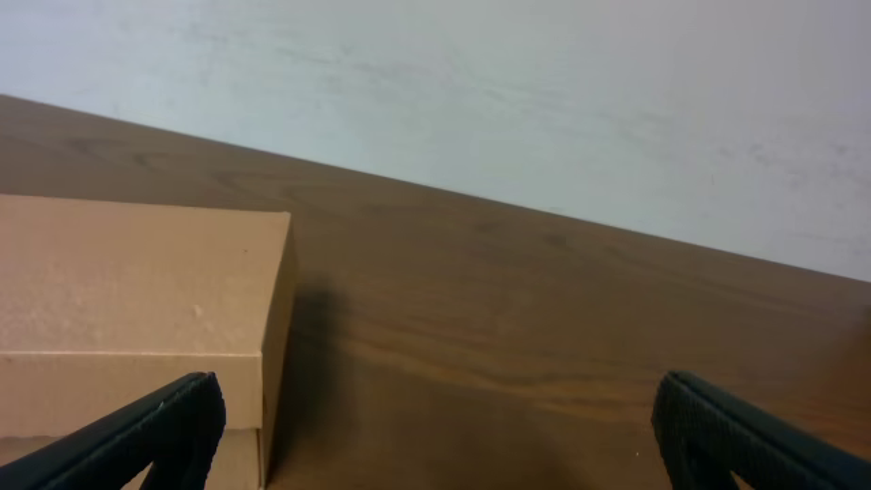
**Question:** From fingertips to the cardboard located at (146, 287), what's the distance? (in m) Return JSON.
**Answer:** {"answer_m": 0.175}

